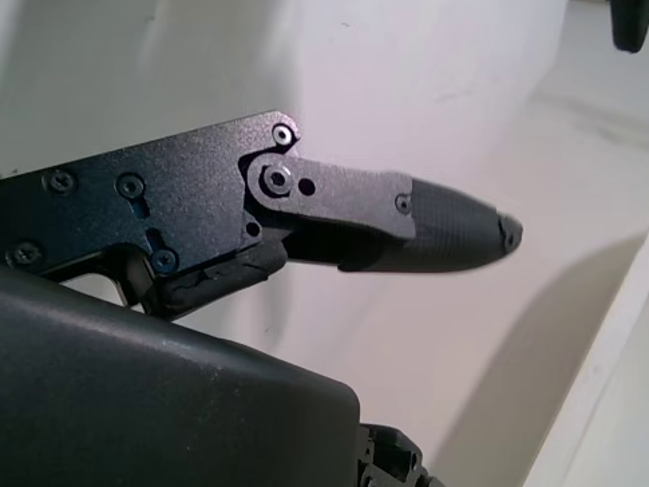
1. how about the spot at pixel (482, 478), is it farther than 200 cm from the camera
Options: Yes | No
No
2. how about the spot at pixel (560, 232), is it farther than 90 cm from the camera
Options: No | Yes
Yes
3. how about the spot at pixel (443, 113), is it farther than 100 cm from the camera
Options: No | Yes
No
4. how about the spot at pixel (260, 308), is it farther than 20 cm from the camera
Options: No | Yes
Yes
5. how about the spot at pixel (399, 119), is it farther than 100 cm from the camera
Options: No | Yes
No
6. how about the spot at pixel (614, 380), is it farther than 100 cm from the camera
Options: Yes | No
No
